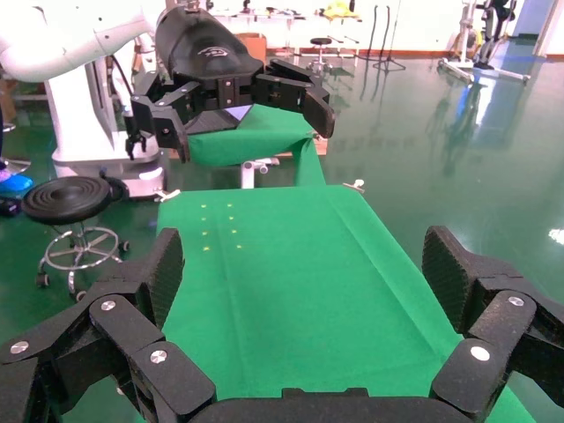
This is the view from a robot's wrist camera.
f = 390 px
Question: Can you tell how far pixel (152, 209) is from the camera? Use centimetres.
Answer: 203.8

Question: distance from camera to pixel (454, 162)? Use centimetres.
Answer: 274.1

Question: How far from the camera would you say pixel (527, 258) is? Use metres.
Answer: 1.884

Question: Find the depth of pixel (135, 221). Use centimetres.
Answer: 194.2

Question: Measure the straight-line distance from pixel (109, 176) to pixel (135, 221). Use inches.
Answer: 11.5

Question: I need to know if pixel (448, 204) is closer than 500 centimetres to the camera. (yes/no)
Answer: yes

